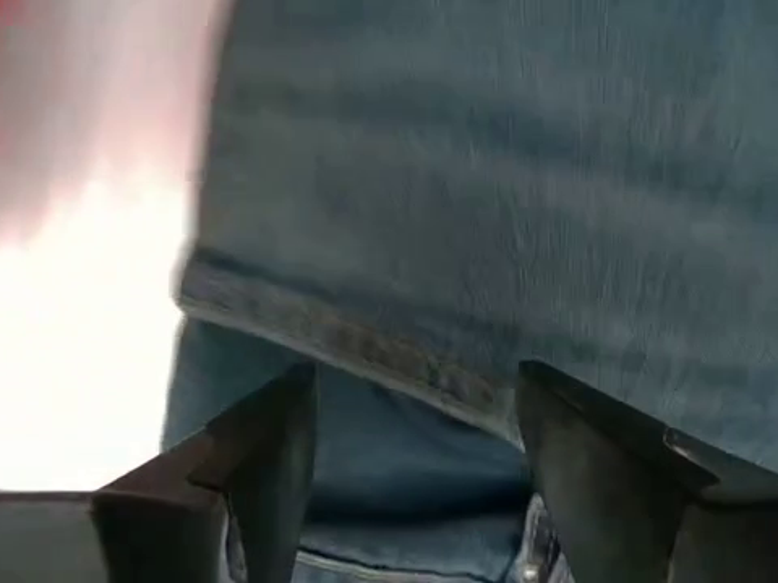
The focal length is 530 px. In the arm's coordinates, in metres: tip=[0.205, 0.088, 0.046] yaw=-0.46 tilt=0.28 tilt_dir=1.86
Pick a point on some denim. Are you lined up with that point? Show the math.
Denim: pixel (551, 180)
Where the gripper would land: (431, 343)
Offset right in the picture ≈ 0.030 m
Offset up in the picture ≈ 0.045 m
Picture right, in the arm's axes = (cos(yaw), sin(yaw)) = (cos(-0.46), sin(-0.46)) = (0.896, -0.444)
Picture up, in the arm's axes = (-sin(yaw), cos(yaw)) = (0.444, 0.896)
Move = offset right × picture right + offset up × picture up = 0.030 × (0.896, -0.444) + 0.045 × (0.444, 0.896) = (0.047, 0.027) m
Target = tip + move = (0.205, 0.088) + (0.047, 0.027) = (0.252, 0.115) m
Distance to move = √(0.047² + 0.027²) = 0.054 m
Lined up (within 0.02 m)? 0.054 ≥ 0.02, so no
